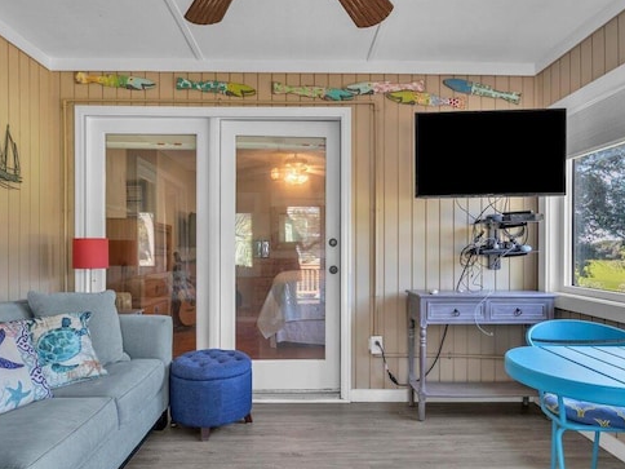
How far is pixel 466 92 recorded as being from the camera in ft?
10.5

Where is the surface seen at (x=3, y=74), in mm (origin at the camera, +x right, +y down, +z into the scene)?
(-1940, -1000, 2626)

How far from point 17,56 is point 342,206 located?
7.91 feet

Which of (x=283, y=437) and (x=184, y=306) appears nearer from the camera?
(x=283, y=437)

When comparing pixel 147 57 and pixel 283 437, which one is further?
pixel 147 57

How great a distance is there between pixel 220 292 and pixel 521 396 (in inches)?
88.5

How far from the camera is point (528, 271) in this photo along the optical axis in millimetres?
3183

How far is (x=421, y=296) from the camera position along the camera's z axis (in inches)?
108

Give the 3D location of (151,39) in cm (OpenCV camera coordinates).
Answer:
(-109, -131, 285)

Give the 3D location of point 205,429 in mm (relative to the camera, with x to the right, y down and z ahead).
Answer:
(-626, 1146, 2392)

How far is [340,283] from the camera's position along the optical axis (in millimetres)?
3188

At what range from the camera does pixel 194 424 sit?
7.82ft

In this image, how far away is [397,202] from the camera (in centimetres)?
317

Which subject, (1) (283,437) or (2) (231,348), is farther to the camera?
(2) (231,348)

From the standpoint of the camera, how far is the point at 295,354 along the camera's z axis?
3.20 m

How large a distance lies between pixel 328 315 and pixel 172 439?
54.3 inches

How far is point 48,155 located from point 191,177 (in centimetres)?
101

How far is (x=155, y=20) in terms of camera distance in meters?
2.61

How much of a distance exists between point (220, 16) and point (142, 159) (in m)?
1.78

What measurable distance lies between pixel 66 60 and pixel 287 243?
6.97ft

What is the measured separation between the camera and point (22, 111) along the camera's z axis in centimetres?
278
